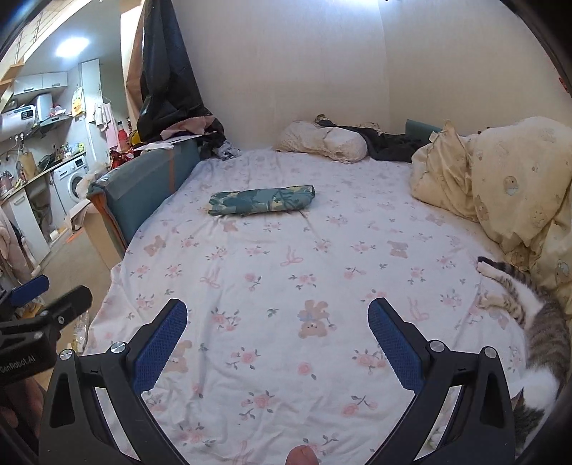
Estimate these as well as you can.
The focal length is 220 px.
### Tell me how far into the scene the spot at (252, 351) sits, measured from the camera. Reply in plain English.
I'd say 11.5 in.

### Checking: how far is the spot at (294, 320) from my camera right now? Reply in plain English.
Roughly 13.1 in from the viewpoint.

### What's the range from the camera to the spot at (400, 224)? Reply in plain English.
Close to 20.4 in.

